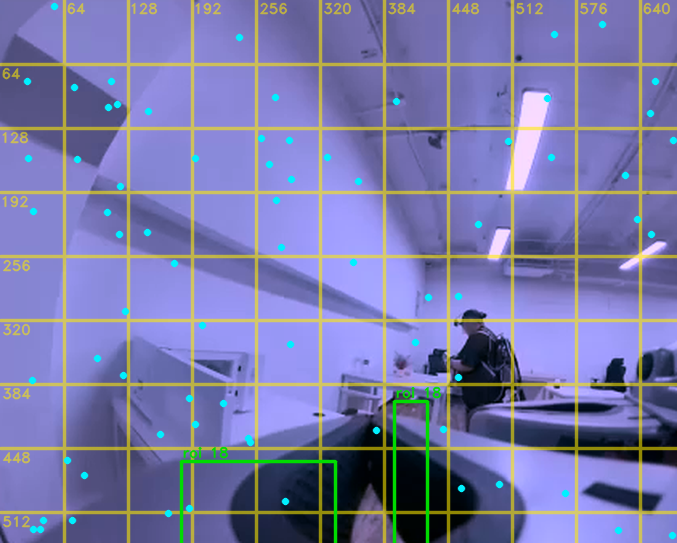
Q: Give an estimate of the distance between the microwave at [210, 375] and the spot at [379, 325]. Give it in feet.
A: ~8.7 feet
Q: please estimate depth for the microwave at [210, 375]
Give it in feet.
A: ~1.7 feet
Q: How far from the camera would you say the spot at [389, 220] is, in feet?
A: ~9.3 feet
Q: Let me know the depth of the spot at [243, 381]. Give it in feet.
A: ~2.9 feet
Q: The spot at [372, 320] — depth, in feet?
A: ~9.3 feet
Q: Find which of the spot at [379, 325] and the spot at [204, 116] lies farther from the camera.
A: the spot at [379, 325]
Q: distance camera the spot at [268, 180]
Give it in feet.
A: ~3.9 feet
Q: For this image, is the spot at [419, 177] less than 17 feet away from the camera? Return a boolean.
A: true
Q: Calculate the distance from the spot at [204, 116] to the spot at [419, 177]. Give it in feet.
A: ~8.1 feet
